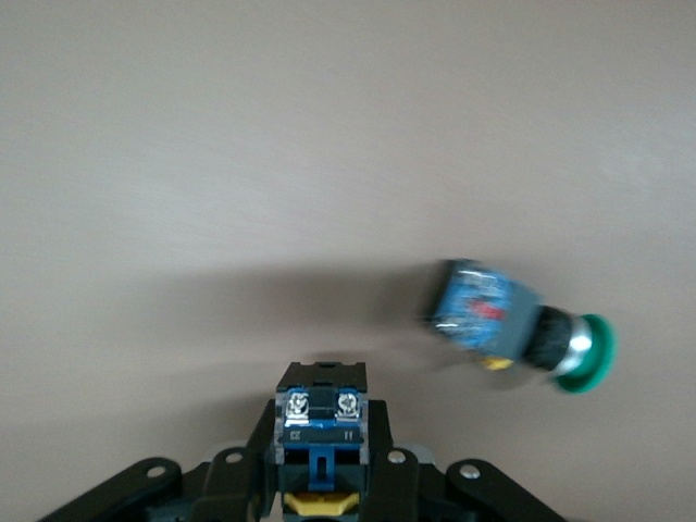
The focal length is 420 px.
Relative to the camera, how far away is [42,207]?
0.176 metres

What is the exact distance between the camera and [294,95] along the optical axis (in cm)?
18.7

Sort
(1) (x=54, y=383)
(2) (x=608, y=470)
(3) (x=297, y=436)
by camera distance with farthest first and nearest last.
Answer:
(2) (x=608, y=470) > (1) (x=54, y=383) > (3) (x=297, y=436)

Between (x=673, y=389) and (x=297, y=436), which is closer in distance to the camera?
(x=297, y=436)

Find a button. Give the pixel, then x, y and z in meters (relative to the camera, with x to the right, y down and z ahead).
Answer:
(321, 413), at (-0.009, 0.042, 0.120)

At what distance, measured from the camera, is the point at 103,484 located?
10.4 centimetres

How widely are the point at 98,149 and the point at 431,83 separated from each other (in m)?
0.150

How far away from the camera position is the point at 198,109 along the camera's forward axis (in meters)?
0.182

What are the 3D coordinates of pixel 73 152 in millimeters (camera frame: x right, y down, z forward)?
(-118, -48, 177)

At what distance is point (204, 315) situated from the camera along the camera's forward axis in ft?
0.615

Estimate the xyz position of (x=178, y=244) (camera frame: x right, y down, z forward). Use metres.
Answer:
(-0.076, -0.009, 0.184)

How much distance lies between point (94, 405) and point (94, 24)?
0.163 m

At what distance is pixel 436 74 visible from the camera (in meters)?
0.195

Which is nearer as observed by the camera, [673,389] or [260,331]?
[260,331]

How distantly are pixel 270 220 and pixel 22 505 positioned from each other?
16.3cm

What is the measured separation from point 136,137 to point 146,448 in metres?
0.137

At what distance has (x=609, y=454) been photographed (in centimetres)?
21.7

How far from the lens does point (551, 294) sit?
0.683 feet
